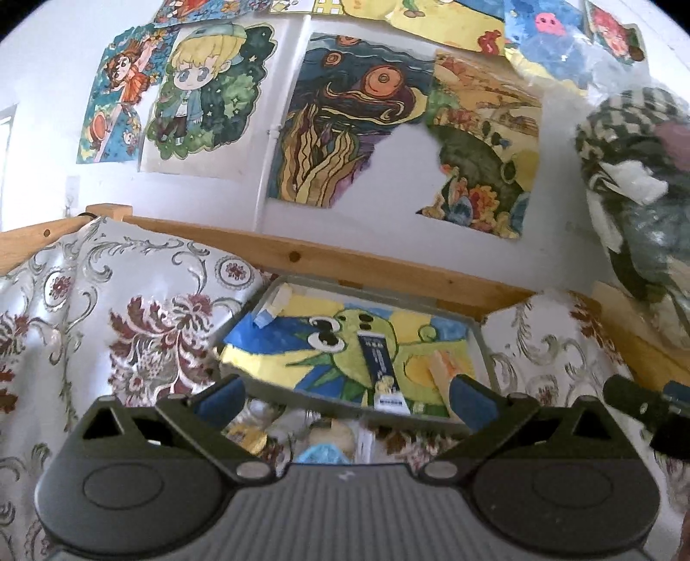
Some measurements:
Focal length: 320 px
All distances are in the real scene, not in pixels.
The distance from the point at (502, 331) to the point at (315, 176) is 0.437 metres.
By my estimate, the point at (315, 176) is 0.574 metres from the camera.
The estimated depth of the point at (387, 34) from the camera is 0.482 metres.
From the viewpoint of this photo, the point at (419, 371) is 0.448 metres away.
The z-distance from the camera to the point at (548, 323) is 0.447 metres.
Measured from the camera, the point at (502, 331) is 0.486 metres away.
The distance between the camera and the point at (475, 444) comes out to 0.068 metres.
